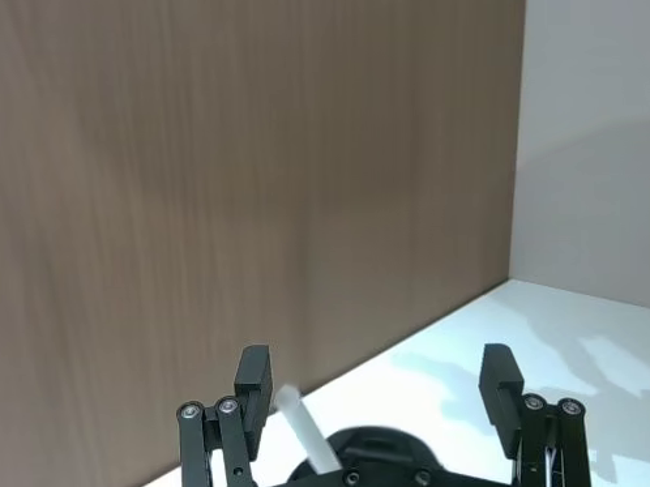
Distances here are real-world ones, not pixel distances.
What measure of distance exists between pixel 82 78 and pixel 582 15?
0.595m

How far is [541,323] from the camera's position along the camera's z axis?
0.671 meters

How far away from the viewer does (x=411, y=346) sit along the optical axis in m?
0.608

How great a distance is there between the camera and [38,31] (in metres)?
0.291

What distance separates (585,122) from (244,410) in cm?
65.8

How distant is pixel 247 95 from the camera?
1.318 feet

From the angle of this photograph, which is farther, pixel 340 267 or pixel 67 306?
pixel 340 267

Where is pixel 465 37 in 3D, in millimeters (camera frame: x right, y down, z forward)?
(170, -249, 615)

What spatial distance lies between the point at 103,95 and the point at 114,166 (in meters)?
0.043

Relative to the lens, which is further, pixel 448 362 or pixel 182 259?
pixel 448 362

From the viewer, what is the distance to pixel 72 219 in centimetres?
32.1

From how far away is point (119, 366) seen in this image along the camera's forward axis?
1.191 feet

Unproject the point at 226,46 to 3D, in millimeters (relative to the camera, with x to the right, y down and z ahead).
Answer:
(-71, -143, 379)

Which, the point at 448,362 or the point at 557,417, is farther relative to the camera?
the point at 448,362

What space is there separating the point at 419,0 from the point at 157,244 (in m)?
0.377

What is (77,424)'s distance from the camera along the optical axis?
0.348 meters

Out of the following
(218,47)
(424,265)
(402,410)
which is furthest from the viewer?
(424,265)

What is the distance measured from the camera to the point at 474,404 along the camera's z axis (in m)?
0.491

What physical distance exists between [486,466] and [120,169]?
353 mm

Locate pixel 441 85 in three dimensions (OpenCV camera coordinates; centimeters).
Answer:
(13.8, -18.5, 59.9)

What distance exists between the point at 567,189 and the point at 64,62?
2.063 feet

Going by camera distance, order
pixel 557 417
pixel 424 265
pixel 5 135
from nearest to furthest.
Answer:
pixel 557 417 < pixel 5 135 < pixel 424 265

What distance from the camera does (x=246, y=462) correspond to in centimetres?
14.3
